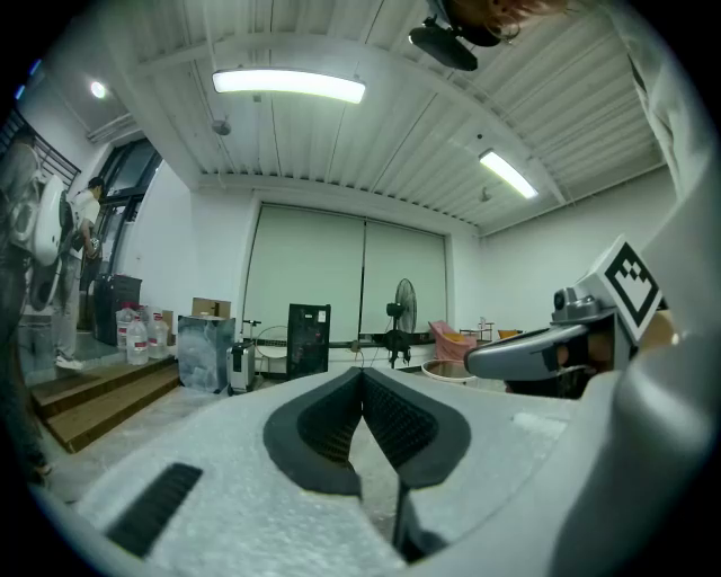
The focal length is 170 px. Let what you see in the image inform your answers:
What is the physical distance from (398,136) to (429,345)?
3.21m

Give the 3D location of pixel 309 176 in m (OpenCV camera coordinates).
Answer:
(-0.788, -1.636, 2.293)

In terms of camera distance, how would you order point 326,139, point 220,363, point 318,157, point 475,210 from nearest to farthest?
point 220,363, point 326,139, point 318,157, point 475,210

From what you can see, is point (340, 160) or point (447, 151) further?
point (340, 160)

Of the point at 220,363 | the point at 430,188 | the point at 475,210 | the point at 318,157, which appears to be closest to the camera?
the point at 220,363

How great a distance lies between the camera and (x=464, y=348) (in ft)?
6.95

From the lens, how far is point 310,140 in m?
1.64

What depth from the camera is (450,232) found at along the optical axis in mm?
3139

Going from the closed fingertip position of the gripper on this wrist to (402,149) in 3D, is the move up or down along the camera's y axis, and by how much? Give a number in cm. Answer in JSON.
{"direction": "up", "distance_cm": 169.4}

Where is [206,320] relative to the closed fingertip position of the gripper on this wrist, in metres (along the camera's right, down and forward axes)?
(-1.600, 0.336, 1.270)

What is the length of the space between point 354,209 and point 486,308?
339.6 cm

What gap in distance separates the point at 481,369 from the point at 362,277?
2635 millimetres

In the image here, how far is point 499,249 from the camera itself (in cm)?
300.4

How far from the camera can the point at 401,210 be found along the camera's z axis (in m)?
2.80

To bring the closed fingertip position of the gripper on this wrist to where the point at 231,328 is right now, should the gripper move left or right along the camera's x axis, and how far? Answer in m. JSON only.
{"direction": "left", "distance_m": 1.588}

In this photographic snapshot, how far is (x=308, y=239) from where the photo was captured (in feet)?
8.39

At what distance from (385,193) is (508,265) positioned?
2822 mm

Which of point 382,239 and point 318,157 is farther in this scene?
point 382,239

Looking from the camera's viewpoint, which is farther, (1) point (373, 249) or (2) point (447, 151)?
(1) point (373, 249)

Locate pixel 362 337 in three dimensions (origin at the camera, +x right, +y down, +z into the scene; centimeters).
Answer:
(2.3, 87.5, 264.6)

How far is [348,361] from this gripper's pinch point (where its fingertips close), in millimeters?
2449

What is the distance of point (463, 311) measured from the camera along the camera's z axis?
2996 millimetres

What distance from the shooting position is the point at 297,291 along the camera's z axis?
2.43 metres

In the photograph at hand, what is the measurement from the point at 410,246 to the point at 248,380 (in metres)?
3.18

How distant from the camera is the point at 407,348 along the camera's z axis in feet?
8.46

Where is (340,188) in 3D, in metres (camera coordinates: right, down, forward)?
(-0.320, -1.515, 2.509)

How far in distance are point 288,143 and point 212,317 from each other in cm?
231.1
